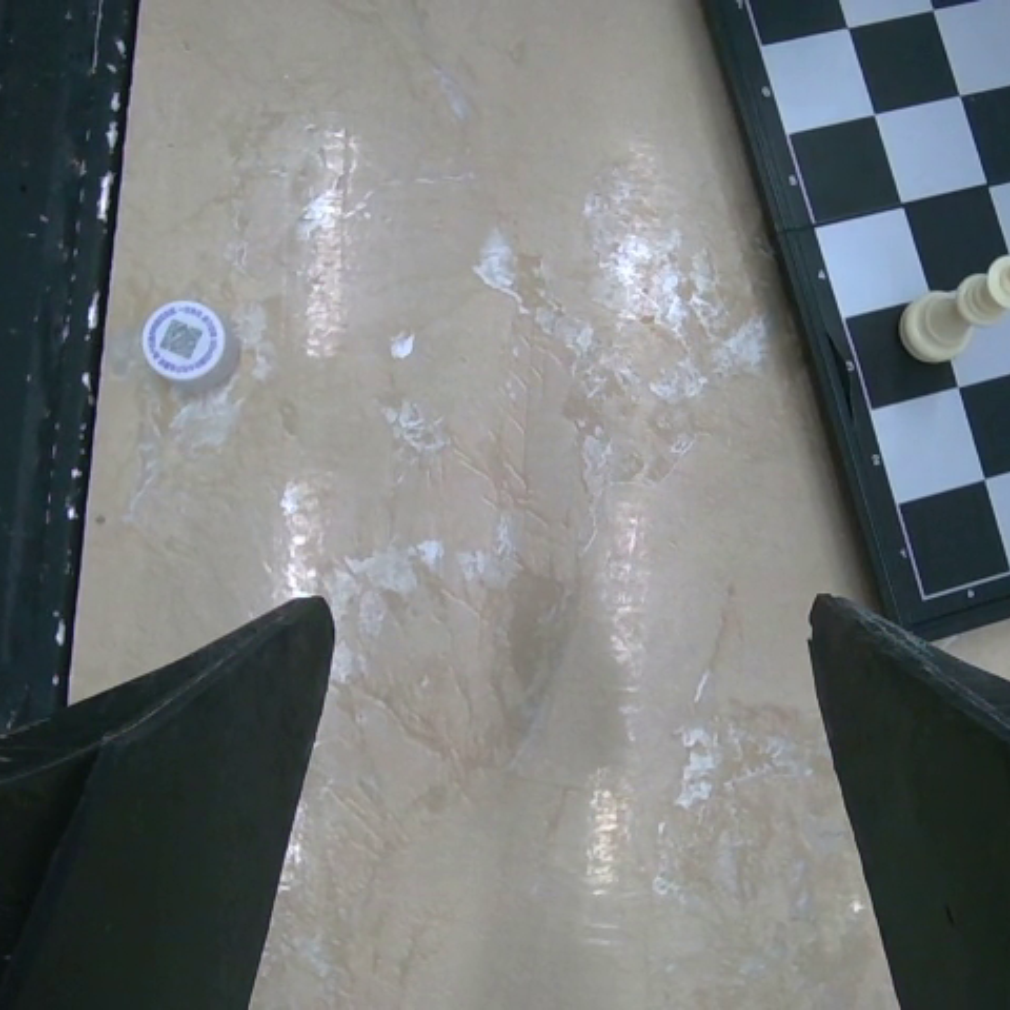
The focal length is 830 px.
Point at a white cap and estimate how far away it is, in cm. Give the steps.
Pixel: (188, 346)
Opposite edges: (153, 365), (223, 327)
Apparent span = sqrt((223 - 153)^2 + (365 - 327)^2) = 80 px
True span: about 2.8 cm
Depth = focal length * true span / apparent span = 830 * 2.8 / 80 = 29.1 cm
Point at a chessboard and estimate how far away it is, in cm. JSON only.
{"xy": [931, 137], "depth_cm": 31.1}
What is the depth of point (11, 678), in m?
0.283
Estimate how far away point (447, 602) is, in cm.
30.3
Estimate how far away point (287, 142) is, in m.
0.310
